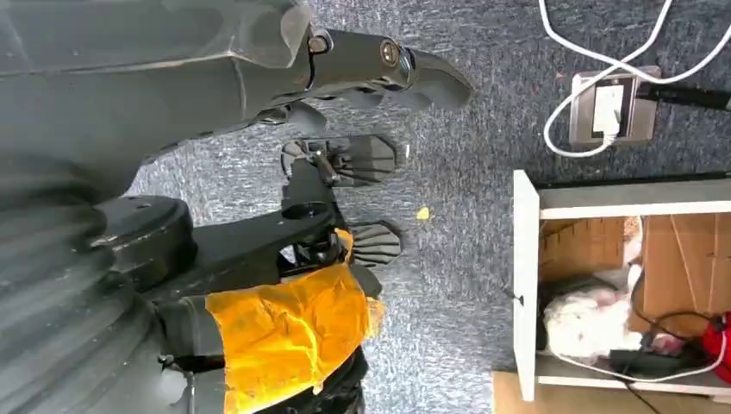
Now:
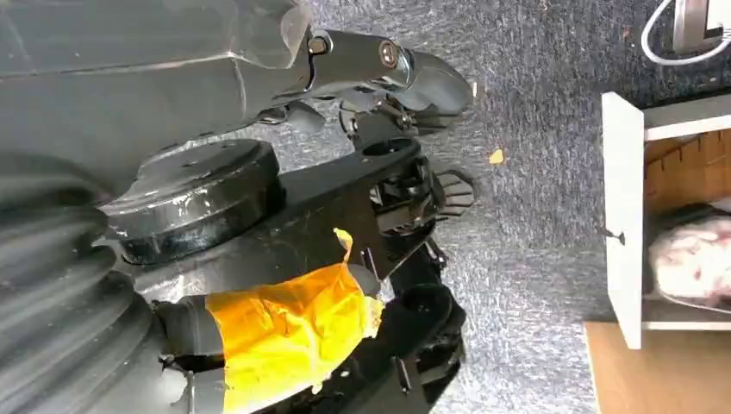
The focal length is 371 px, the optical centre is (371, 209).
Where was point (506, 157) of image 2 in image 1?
[431, 214]
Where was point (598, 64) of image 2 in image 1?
[512, 144]
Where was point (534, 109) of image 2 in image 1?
[458, 175]
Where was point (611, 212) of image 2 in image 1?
[516, 275]
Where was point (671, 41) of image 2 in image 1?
[567, 135]
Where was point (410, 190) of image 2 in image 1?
[319, 254]
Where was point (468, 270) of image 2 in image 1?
[392, 315]
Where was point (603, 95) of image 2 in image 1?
[515, 171]
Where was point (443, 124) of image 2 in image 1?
[377, 179]
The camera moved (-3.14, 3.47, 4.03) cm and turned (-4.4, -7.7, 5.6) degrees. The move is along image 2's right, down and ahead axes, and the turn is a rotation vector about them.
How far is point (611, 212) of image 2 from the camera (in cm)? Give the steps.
Match in image 1: (516, 275)
Lens distortion: small
With the camera's turn undone = (516, 275) rotated by (4.4, 7.7, -5.6) degrees = (580, 232)
Disparity in x = 580 - 611 = -31 px
Pixels from centre = 580 - 371 = 209 px
Depth = (focal length · move right - pixels from centre · move ahead) / disparity = (371 · (-3.14) - 209 · 4.03) / (-31) = (-1164.94 - 842.27) / (-31) = -2007.21 / (-31) = 64.7 cm
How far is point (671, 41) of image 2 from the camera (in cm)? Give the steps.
Match in image 1: (567, 135)
Lens distortion: small
With the camera's turn undone = (567, 135) rotated by (4.4, 7.7, -5.6) degrees = (630, 73)
Disparity in x = 630 - 671 = -41 px
Pixels from centre = 630 - 371 = 259 px
Depth = (focal length · move right - pixels from centre · move ahead) / disparity = (371 · (-3.14) - 259 · 4.03) / (-41) = (-1164.94 - 1043.77) / (-41) = -2208.71 / (-41) = 53.9 cm
